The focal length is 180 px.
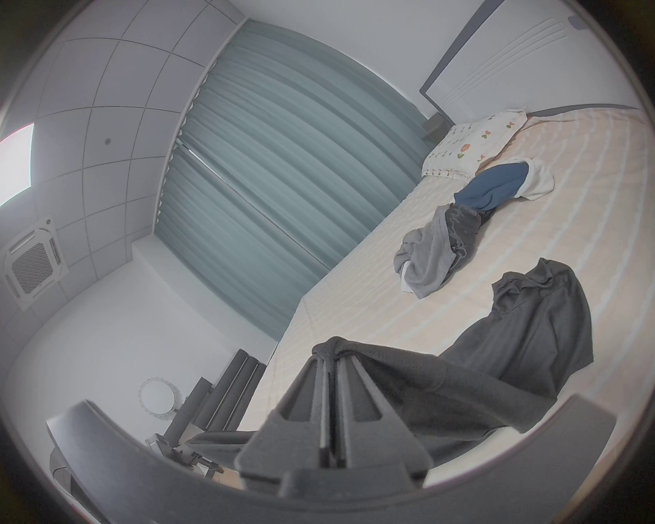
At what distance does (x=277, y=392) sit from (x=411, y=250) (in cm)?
82.4

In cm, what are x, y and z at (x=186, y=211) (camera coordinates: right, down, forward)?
(-187.2, -68.1, 192.1)

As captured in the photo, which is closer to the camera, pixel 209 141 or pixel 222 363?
pixel 209 141

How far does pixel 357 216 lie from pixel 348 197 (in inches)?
7.72

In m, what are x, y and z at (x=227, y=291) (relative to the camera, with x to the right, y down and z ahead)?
(-1.462, 0.422, 2.375)

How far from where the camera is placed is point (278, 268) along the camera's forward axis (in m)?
2.020

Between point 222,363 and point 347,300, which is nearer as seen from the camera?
point 347,300

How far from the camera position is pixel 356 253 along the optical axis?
126.8 centimetres

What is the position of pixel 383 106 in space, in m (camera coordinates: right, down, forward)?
(0.476, -1.308, 1.142)

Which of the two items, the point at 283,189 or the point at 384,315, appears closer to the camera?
the point at 384,315

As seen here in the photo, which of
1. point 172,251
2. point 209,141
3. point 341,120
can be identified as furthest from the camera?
point 172,251

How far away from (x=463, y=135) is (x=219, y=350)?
3.380 m

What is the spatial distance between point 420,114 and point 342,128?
0.699 m

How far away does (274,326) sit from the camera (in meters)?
2.515

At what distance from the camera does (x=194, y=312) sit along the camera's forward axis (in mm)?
2111

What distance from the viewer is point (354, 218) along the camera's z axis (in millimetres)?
1616

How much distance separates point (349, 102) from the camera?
1.170 metres

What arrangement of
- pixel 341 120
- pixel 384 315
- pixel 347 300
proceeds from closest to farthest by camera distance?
pixel 384 315, pixel 347 300, pixel 341 120

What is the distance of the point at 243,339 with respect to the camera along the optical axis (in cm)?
235.0

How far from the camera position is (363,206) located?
1.554 m

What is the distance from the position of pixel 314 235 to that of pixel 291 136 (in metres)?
0.968

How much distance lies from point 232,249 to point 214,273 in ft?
1.989

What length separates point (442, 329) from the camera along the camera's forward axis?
0.320 metres
